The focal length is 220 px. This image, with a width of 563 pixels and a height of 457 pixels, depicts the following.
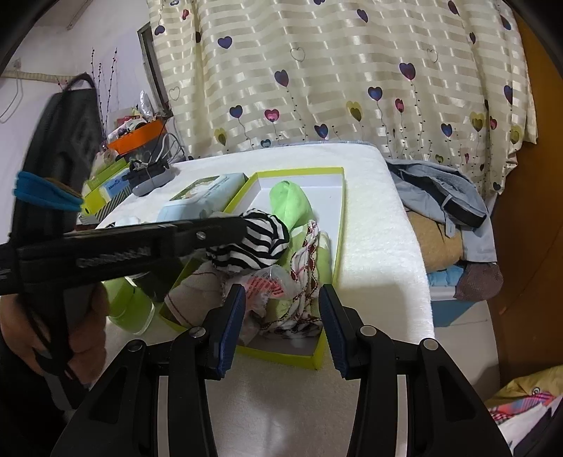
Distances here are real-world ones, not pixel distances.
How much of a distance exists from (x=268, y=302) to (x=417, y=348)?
103 millimetres

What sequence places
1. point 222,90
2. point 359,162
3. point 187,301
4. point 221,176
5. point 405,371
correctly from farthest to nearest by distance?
point 222,90
point 359,162
point 221,176
point 187,301
point 405,371

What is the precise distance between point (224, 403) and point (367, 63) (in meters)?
0.788

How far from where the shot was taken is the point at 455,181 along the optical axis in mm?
451

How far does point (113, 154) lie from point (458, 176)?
1.272m

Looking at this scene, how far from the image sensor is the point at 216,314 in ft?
0.286

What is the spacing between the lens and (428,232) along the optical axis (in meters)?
0.453

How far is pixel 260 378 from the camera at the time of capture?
0.479 feet

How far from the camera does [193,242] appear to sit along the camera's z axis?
0.384 ft

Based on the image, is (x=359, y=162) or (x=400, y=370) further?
(x=359, y=162)

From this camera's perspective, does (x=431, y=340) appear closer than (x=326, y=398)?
Yes

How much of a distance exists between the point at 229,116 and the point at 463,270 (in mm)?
898

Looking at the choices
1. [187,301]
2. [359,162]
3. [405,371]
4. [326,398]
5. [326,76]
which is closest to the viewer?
[405,371]

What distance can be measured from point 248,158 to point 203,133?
30.5cm

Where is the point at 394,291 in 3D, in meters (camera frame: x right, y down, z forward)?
(0.107, 0.052, 0.178)

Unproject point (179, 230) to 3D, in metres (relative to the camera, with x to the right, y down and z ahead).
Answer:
(-0.051, -0.003, 0.103)

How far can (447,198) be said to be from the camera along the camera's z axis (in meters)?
0.412

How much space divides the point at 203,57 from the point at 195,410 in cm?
85.4

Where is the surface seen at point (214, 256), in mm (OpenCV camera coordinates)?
(-51, 17, 166)

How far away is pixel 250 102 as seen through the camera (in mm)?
635

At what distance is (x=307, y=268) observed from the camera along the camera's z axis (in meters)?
0.168

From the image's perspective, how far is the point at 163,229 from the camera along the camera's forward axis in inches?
3.34

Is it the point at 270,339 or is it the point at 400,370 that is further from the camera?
the point at 270,339
